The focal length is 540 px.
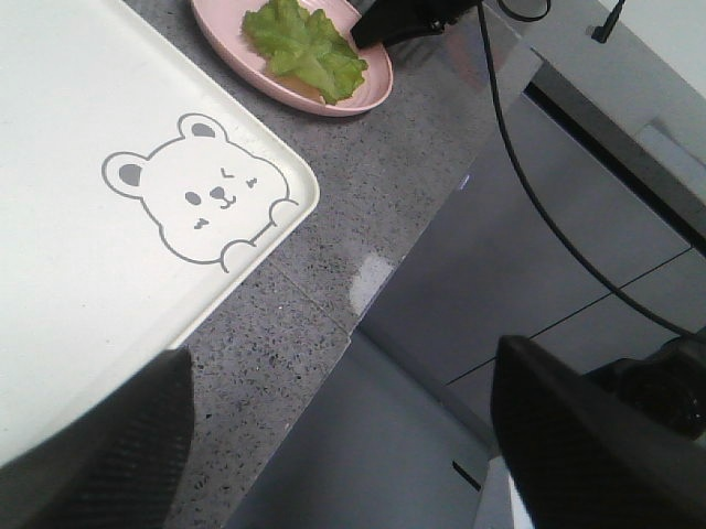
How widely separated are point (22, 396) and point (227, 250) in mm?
134

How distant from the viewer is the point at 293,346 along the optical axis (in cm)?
32.6

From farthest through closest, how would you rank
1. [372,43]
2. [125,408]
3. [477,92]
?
[477,92] → [372,43] → [125,408]

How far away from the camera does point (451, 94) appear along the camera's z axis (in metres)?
0.617

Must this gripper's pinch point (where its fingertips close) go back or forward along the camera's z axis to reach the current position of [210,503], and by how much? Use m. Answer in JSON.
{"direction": "forward", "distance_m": 0.136}

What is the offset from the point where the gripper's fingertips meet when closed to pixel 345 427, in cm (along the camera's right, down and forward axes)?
(1.3, 39.1, 112.8)

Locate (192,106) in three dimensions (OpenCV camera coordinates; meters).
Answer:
(-0.105, -0.097, 0.392)

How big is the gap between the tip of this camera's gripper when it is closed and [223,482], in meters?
0.177

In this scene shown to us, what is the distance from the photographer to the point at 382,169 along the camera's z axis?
0.472 metres

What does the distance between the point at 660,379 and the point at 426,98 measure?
34.2 centimetres

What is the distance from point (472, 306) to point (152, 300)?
97.7cm

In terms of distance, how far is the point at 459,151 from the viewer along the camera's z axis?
1.821 feet

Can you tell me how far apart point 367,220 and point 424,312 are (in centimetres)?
87.4

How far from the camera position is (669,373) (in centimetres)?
39.6

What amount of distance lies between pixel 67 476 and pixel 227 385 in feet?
0.742

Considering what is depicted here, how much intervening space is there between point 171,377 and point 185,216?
24.2cm

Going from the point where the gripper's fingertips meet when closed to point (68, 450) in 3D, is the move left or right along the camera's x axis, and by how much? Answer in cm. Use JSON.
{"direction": "left", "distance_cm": 3.9}

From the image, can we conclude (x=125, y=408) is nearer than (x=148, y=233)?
Yes

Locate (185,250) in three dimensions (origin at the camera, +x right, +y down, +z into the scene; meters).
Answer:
(-0.090, 0.005, 0.320)

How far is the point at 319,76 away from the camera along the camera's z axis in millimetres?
452

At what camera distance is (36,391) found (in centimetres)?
24.0

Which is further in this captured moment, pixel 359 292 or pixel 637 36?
pixel 637 36

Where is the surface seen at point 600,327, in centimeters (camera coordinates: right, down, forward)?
(50.2, 16.6, 106.3)

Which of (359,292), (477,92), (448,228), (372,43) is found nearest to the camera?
(359,292)

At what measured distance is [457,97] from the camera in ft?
2.034

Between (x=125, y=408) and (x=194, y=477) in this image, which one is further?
(x=194, y=477)

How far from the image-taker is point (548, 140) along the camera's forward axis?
0.914 m
